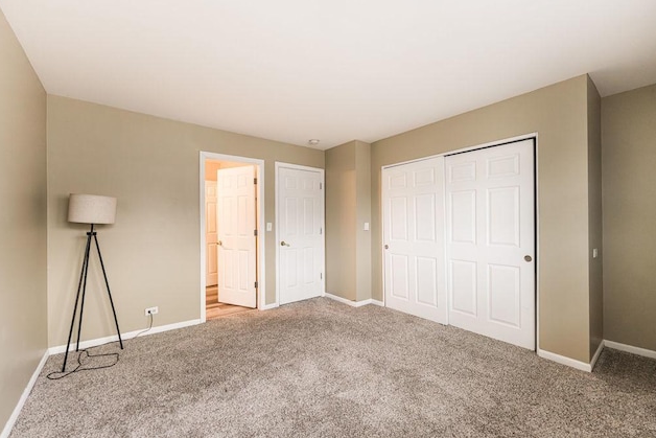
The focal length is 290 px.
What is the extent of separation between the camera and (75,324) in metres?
2.88

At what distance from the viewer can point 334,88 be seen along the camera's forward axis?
2715 millimetres

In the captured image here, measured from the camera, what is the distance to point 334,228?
185 inches

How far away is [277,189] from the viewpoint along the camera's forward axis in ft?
14.3

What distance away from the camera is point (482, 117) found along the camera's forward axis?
314 centimetres

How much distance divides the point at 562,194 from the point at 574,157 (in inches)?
12.8

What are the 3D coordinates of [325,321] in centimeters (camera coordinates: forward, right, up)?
(367, -3, -129)

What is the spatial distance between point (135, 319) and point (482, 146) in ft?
13.8

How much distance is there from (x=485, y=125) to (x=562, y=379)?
7.89ft

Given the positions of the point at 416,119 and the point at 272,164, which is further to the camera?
the point at 272,164

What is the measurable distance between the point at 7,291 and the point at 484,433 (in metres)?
2.98

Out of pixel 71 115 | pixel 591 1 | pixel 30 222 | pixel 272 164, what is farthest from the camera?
pixel 272 164

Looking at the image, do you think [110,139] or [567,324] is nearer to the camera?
[567,324]

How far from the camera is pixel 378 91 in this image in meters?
2.78

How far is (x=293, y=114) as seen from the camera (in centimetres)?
332

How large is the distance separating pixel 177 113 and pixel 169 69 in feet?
3.28

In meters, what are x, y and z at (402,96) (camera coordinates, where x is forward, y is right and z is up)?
(2.89, 0.74, 1.21)

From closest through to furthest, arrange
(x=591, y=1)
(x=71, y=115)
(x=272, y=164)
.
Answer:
1. (x=591, y=1)
2. (x=71, y=115)
3. (x=272, y=164)

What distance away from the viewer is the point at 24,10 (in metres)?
1.72

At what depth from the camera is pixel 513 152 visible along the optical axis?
2919 millimetres

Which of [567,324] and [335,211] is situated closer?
[567,324]

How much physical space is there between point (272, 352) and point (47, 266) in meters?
2.24

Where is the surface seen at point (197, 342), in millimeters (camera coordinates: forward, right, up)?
(3059, -1361, -1290)
